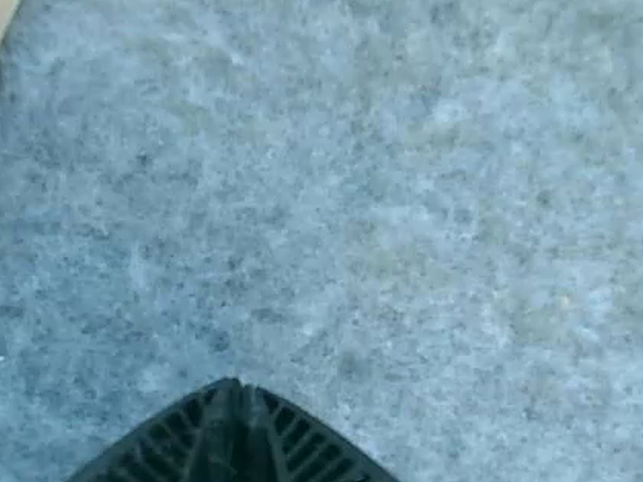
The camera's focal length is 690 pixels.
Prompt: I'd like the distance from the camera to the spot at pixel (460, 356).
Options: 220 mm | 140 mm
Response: 140 mm

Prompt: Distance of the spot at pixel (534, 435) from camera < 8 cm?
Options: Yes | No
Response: No

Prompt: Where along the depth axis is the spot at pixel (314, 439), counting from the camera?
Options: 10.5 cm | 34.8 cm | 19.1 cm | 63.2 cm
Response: 10.5 cm

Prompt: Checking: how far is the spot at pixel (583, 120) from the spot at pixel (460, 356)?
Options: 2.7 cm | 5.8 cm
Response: 5.8 cm

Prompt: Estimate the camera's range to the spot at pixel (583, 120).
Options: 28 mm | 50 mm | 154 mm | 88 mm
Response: 154 mm

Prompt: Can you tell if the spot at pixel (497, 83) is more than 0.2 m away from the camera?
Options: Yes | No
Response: No

